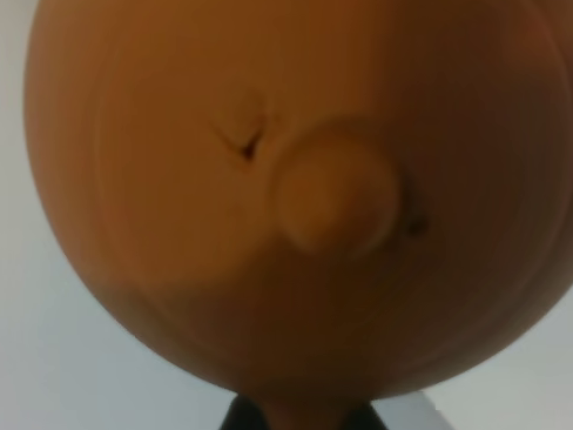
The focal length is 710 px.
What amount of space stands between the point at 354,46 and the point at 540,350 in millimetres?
227

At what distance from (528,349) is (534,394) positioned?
0.026 m

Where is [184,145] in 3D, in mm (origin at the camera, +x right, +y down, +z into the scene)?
(-12, -8, 84)

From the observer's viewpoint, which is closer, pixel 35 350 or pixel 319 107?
pixel 319 107

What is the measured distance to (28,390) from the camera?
32.2cm

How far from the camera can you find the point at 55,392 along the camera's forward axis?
0.322 m

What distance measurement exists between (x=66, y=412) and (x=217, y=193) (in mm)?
272

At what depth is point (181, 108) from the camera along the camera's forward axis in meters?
0.083

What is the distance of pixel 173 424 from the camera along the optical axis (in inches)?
12.71

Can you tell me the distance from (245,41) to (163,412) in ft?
0.885

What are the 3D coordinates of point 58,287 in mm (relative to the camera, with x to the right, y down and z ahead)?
(-97, 31, 305)

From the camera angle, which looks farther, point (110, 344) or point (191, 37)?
point (110, 344)

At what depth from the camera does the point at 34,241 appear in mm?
298

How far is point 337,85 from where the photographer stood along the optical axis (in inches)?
3.09

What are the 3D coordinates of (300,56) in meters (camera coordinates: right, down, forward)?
(0.001, -0.017, 0.078)

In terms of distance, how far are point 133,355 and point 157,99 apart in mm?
248

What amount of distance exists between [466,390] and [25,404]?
0.655ft

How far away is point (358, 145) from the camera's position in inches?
3.15

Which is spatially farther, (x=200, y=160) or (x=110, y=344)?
(x=110, y=344)

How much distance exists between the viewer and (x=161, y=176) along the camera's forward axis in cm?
8.6

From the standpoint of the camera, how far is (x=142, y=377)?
1.038ft
